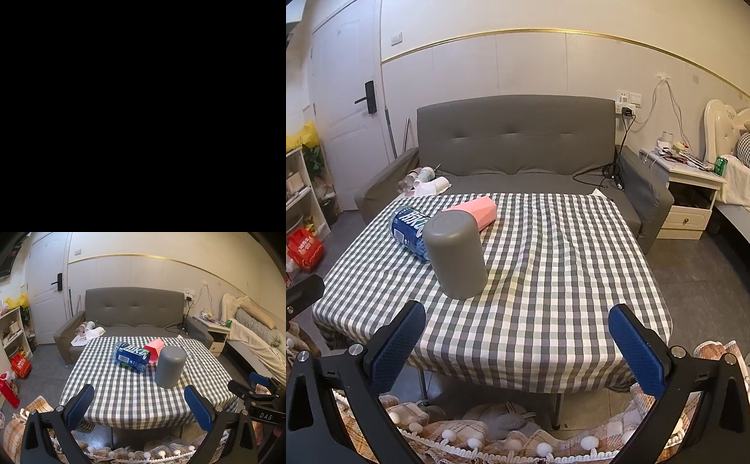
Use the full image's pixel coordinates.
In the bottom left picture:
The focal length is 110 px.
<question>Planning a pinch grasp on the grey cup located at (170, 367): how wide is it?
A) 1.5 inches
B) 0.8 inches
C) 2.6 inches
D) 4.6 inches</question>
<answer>C</answer>
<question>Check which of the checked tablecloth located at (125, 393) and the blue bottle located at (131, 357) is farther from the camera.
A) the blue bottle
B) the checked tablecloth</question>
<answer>A</answer>
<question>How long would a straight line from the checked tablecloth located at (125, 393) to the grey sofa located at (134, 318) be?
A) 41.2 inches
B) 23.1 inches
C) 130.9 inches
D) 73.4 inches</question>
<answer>A</answer>
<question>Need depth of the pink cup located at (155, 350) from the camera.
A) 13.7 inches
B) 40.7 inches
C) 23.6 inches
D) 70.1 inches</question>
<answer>A</answer>
